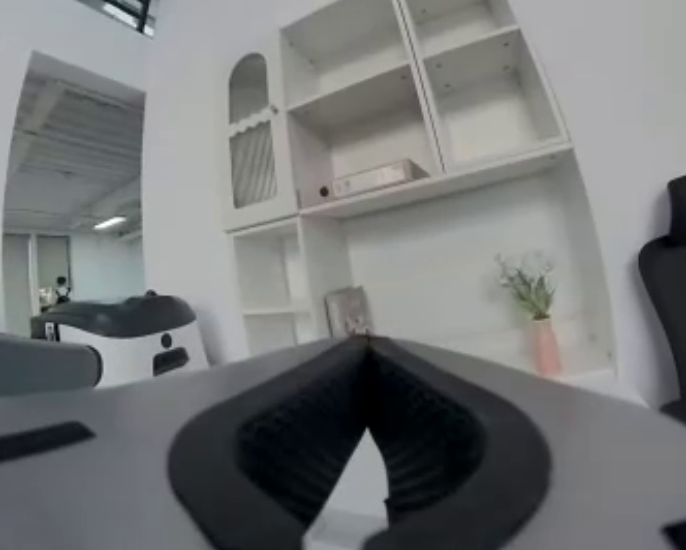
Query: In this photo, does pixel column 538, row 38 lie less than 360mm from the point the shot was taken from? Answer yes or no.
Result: no
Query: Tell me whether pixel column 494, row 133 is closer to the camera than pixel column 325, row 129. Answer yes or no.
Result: yes
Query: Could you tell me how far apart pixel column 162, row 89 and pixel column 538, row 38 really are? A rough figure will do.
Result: approx. 1998mm
